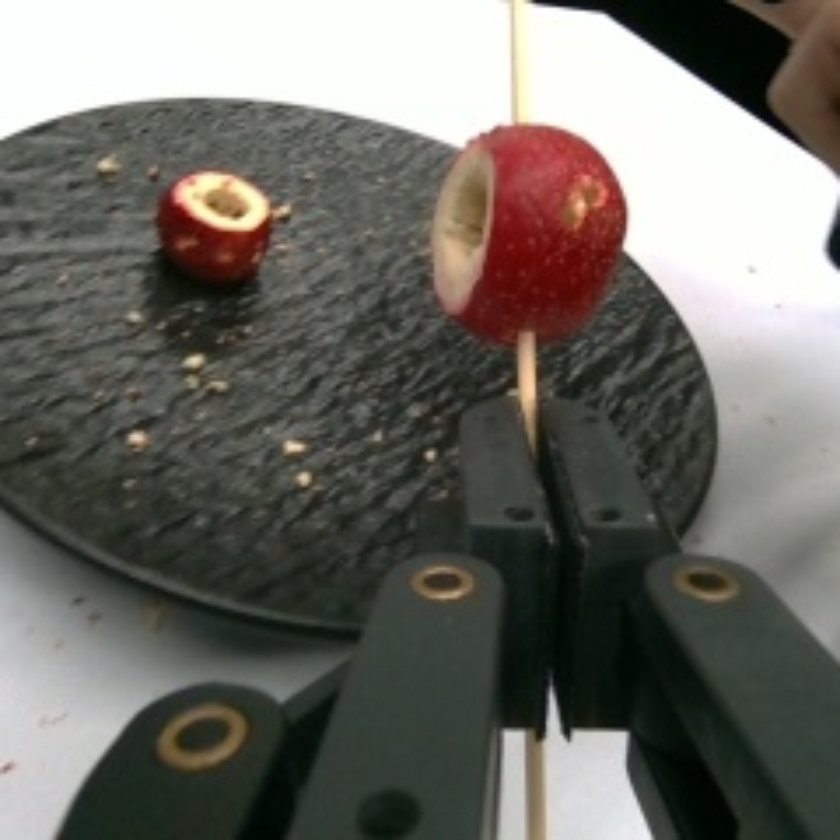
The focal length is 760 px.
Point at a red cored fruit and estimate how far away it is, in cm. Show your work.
Location: (211, 204)
Endpoints: (159, 227), (271, 227)
Size in the image = 271 - 159 = 112 px
Physical size ~ 2.9 cm
Distance = focal length * physical size / size in the image = 760 * 2.9 / 112 = 19.7 cm
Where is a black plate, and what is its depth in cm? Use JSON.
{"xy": [47, 323], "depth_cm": 17.3}
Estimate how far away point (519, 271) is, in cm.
8.6
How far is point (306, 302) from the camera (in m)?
0.216
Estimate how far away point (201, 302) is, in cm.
20.1
